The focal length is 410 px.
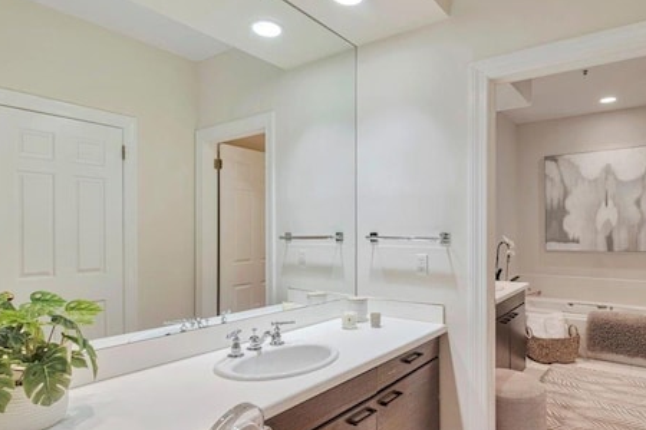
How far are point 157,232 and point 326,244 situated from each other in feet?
3.39

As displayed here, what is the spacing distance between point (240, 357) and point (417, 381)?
84cm

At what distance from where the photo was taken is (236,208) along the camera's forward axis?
2.10m

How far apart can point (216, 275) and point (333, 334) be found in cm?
63

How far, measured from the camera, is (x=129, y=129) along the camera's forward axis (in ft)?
5.43

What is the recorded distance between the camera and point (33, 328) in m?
1.11

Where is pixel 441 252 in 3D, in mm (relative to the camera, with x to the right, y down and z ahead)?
(632, 204, 2098)

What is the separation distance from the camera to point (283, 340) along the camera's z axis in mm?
1942

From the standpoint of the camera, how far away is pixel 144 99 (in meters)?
1.71

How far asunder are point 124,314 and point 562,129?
474cm

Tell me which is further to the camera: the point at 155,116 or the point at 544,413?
the point at 544,413

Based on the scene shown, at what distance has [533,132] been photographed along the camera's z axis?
472cm

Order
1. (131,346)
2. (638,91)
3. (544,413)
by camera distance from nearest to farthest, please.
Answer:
(131,346) → (544,413) → (638,91)

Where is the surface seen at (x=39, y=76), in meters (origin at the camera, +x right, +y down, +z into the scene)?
(-0.89, -0.44, 1.45)

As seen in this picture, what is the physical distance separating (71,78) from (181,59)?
17.9 inches

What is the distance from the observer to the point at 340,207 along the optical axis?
2.51m

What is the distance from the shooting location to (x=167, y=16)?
187 centimetres

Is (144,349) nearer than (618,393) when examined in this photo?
Yes

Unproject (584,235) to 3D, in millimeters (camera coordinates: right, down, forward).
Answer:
(2908, 232, 4199)

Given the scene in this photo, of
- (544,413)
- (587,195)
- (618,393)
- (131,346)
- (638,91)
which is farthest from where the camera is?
(587,195)

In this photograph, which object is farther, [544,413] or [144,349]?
[544,413]

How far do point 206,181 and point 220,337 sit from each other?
0.69 m

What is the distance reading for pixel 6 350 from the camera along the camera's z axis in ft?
3.49
